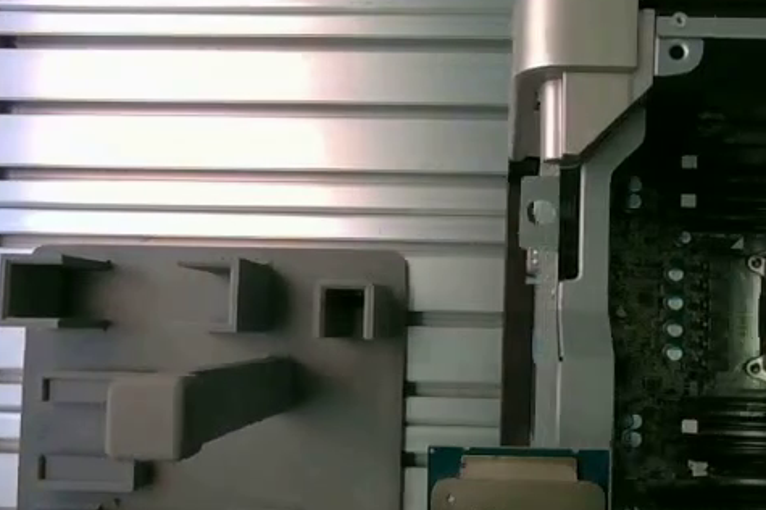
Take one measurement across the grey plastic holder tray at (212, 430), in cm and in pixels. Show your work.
Actual size ~ 21.7 cm
Opposite edges: (22, 428), (401, 436)
Size in pixels = sqrt((401 - 22)**2 + (436 - 428)**2) = 379 px
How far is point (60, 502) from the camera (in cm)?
35.6
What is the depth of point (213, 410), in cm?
25.1
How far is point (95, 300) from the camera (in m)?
0.364
